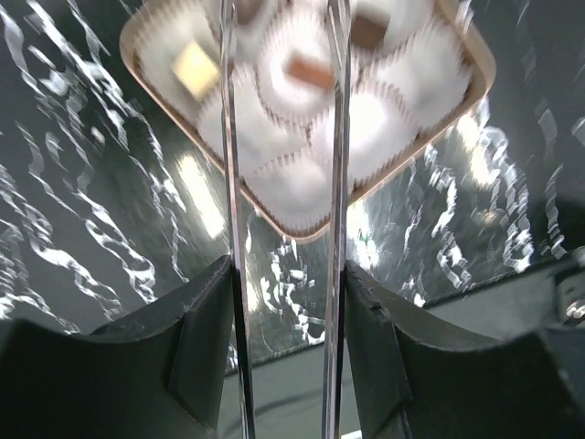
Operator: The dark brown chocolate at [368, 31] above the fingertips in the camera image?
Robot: Yes.
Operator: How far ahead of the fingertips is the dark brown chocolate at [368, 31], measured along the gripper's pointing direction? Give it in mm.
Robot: 191 mm.
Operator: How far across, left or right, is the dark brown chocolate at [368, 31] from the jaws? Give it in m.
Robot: Right 0.055 m.
